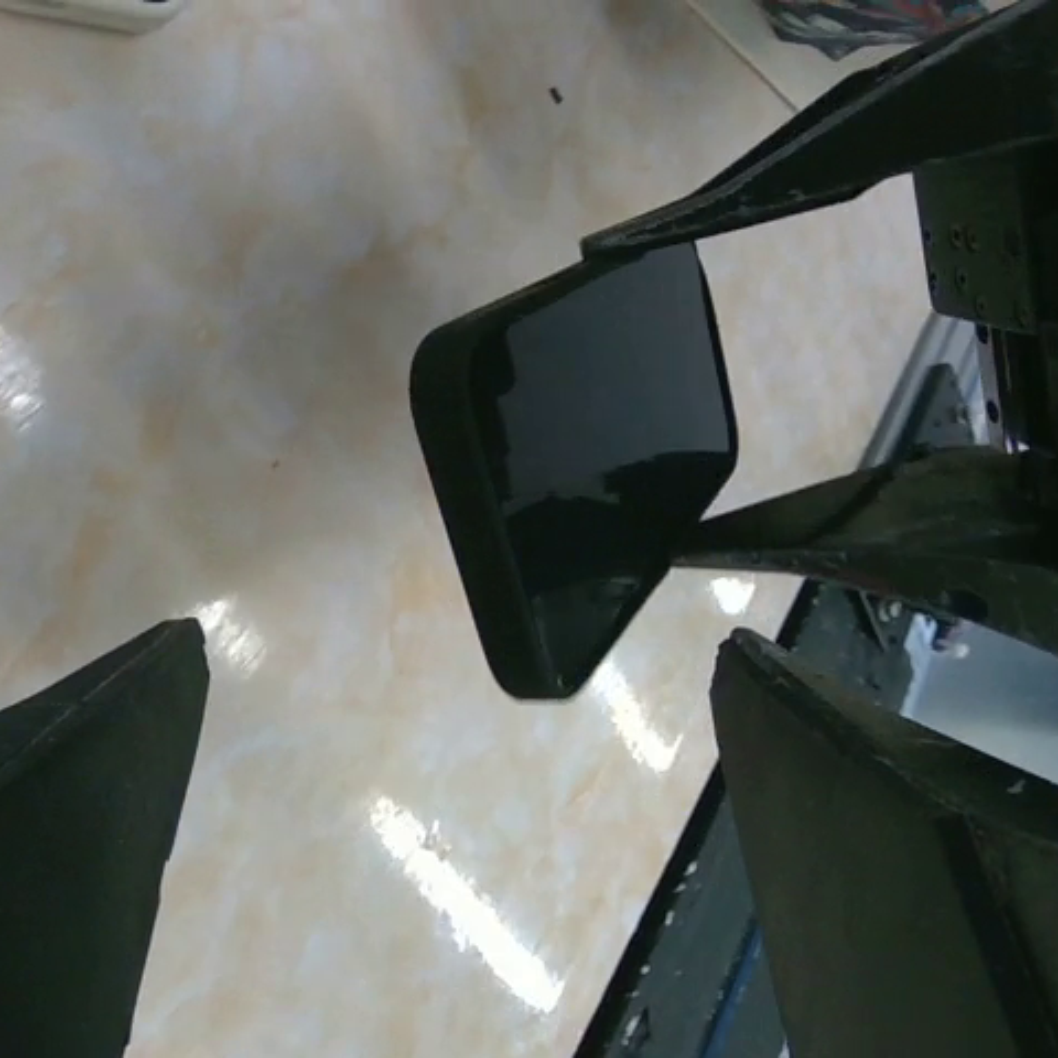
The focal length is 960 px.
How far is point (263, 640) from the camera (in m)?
0.251
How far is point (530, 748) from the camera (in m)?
0.325
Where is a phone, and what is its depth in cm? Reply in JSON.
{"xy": [567, 384], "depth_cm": 19.5}
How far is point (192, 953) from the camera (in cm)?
23.5
